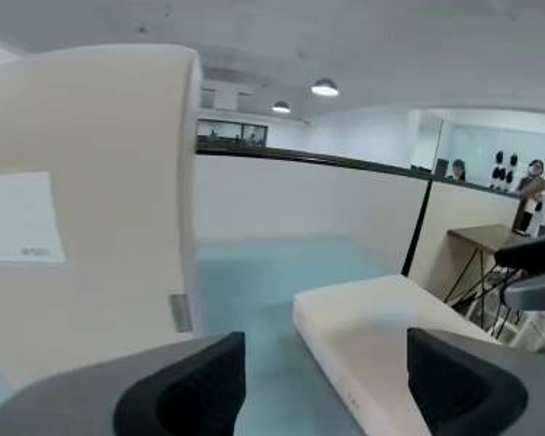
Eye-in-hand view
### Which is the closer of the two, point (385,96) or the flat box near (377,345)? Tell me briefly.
The closer one is the flat box near (377,345).

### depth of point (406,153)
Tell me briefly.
About 3712 mm from the camera.

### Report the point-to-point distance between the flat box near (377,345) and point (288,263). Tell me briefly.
Around 337 mm.

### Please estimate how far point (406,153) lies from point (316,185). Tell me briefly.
About 4092 mm.

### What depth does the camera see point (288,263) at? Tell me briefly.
Point (288,263) sits about 552 mm away.

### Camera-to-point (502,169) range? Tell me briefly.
Close to 2833 mm.

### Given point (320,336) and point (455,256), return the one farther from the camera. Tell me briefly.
It's point (455,256).

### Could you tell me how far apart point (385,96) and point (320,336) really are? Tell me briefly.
It comes to 4872 mm.

